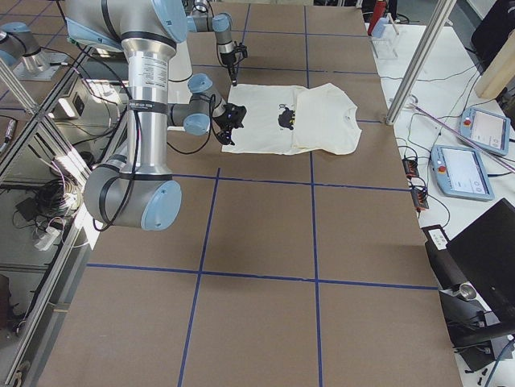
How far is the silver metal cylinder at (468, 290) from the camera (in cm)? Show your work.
Physical size ≈ 6.4 cm
Endpoints: (461, 284), (475, 297)
Apparent size = √((475 - 461)² + (297 - 284)²) = 19 px
Focal length ≈ 300 px
Distance from the camera = focal length × physical size / apparent size = 300 × 6.4 / 19 = 101.1 cm
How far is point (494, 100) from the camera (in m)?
1.715
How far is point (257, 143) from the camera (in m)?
1.365
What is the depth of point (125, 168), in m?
0.651
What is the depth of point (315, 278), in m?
1.008
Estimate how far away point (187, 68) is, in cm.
124.1
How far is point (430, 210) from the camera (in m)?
1.283
